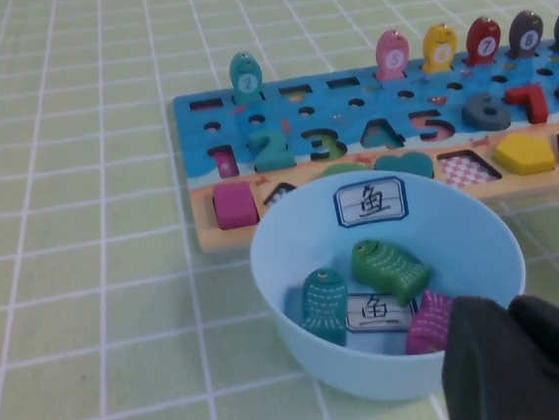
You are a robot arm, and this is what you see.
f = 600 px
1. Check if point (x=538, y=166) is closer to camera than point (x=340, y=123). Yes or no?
yes
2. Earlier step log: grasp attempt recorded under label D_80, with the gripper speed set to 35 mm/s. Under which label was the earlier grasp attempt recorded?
D_80
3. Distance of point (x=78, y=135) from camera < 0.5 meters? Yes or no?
yes
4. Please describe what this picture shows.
A light blue bowl holding small fish-shaped toys and labels bearing a Chinese character sits on a tiled surface beside a colourful puzzle board with numbers and shapes, with part of a dark gripper visible at the lower right.
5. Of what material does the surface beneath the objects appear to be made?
Apparently ceramic tile
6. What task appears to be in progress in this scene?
Sorting or picking up toy pieces
